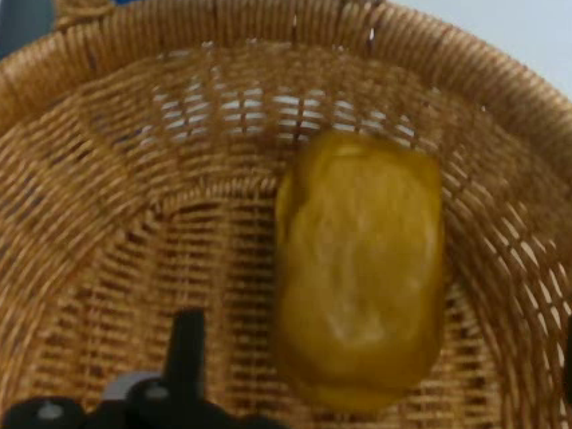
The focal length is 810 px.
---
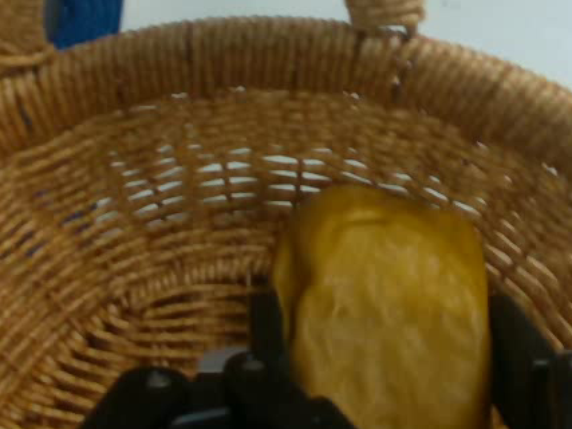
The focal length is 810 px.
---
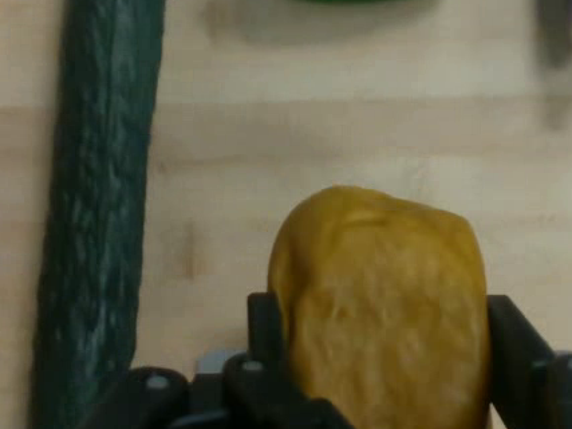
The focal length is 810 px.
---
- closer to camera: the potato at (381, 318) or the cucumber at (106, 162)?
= potato
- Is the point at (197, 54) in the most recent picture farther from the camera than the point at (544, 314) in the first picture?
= yes
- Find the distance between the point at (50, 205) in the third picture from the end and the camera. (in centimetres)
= 30.4
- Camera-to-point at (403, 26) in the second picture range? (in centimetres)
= 19.0
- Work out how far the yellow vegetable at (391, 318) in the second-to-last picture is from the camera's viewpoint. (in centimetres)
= 19.1
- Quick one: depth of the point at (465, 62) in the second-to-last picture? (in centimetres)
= 19.0
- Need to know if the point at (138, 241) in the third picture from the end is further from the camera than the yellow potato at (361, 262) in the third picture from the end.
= yes
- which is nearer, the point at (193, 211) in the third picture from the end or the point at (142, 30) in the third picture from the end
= point at (142, 30) in the third picture from the end
